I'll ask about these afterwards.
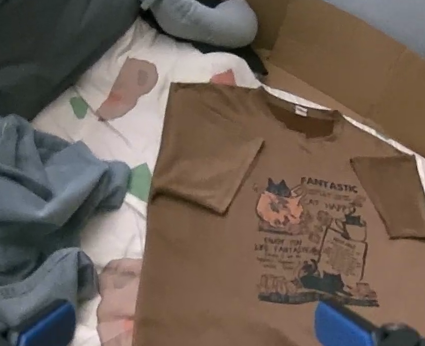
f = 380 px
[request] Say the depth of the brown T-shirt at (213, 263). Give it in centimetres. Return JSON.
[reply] {"answer_cm": 45.3}
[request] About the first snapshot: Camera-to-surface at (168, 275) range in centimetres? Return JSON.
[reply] {"answer_cm": 42.9}
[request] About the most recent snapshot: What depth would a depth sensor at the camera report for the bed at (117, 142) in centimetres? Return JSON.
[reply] {"answer_cm": 57.7}
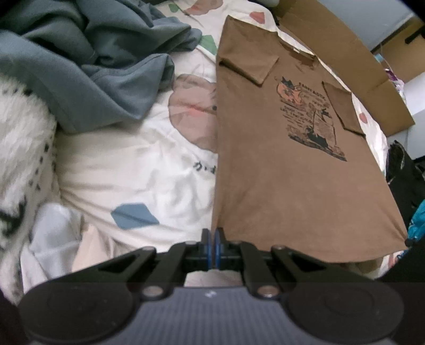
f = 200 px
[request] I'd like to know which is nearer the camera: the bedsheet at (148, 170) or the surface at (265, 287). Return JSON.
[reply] {"answer": "surface at (265, 287)"}
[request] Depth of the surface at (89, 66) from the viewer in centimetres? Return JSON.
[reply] {"answer_cm": 21.4}
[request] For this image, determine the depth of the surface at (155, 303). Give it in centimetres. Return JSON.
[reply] {"answer_cm": 4.9}
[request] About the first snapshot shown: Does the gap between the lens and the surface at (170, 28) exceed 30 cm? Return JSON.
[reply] {"answer": true}
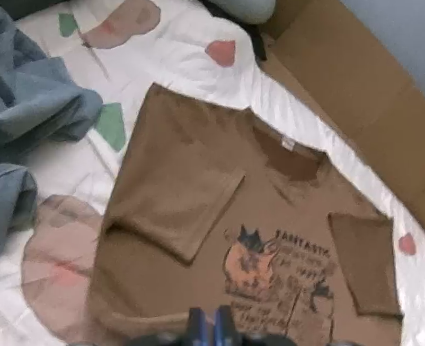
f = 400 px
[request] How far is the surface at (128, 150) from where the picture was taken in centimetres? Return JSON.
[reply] {"answer_cm": 45.4}
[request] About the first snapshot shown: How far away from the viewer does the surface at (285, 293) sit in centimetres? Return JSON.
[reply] {"answer_cm": 44.4}
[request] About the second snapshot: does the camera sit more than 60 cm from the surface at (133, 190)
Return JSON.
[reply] {"answer": false}
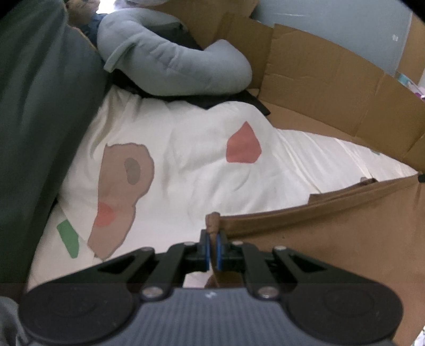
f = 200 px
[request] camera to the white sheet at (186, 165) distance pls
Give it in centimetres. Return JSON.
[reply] {"answer_cm": 24.0}
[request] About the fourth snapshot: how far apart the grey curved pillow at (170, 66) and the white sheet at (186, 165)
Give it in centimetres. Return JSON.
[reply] {"answer_cm": 13.6}
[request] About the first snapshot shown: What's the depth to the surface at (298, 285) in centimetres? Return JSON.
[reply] {"answer_cm": 45.6}
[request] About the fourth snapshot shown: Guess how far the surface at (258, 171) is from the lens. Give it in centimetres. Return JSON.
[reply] {"answer_cm": 26.3}
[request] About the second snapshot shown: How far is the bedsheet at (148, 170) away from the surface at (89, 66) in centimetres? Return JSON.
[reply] {"answer_cm": 18.8}
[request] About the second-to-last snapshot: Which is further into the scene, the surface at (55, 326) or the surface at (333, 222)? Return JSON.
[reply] {"answer": "surface at (333, 222)"}
